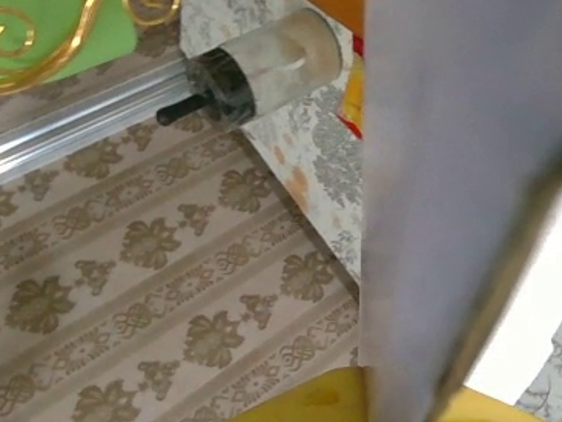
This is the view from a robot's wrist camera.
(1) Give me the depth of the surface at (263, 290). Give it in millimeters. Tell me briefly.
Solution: 760 millimetres.
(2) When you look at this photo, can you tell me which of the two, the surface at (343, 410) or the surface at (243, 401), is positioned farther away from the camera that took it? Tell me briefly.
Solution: My answer is the surface at (243, 401).
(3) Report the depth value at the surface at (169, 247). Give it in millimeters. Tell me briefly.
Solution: Somewhere near 766 millimetres.
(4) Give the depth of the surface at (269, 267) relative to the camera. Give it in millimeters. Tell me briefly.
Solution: Maybe 773 millimetres.
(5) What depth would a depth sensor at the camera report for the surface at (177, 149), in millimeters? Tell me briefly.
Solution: That's 820 millimetres.
